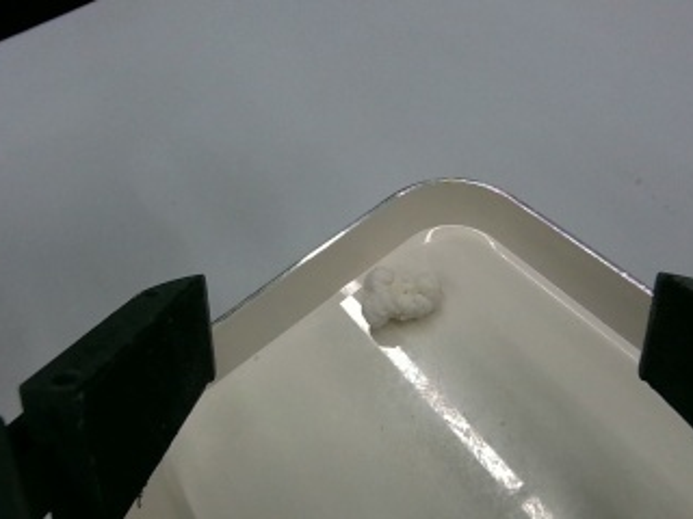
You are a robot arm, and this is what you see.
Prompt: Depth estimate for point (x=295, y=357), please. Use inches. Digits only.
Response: 6.2

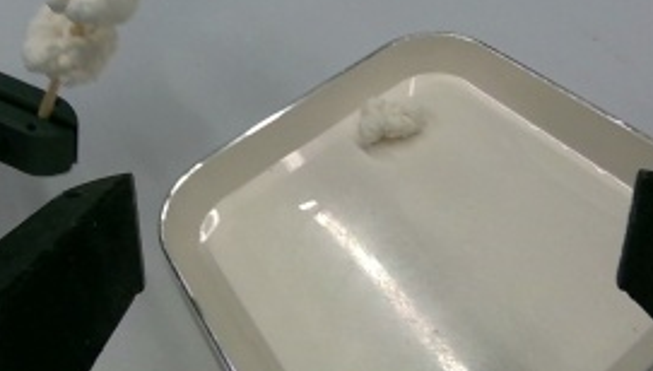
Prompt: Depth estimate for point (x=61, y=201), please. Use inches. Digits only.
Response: 3.1

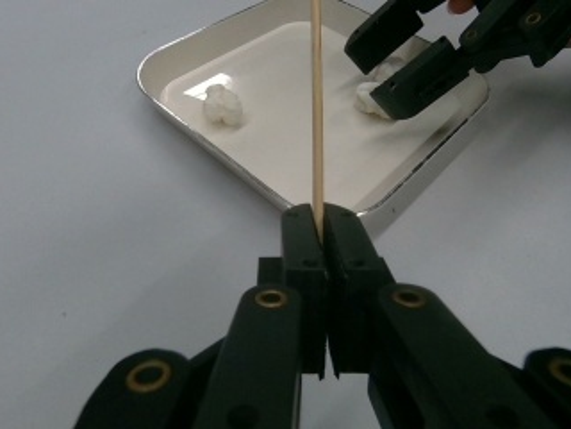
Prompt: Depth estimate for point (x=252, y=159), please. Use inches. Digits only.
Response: 7.4

